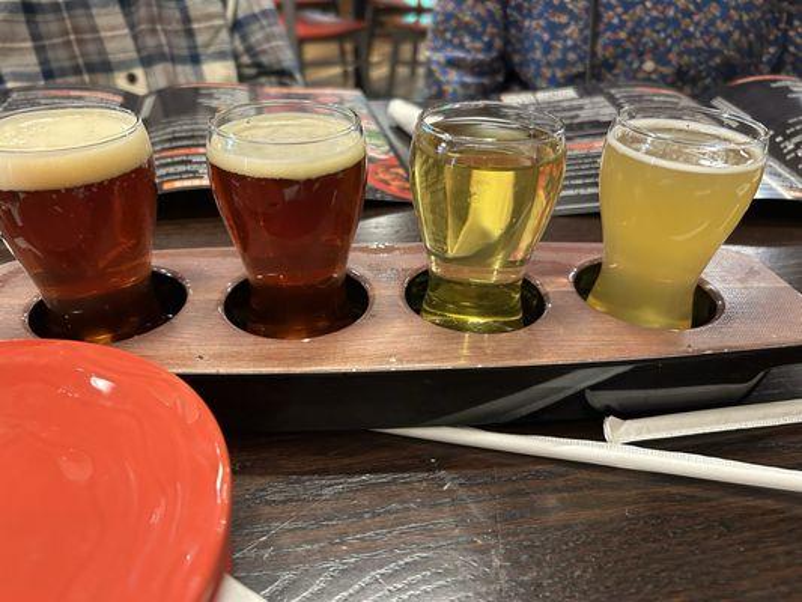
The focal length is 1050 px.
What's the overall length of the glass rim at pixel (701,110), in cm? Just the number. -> 6.2
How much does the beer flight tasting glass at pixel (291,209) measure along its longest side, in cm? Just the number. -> 9.0
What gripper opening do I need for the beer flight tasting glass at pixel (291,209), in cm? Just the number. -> 5.4
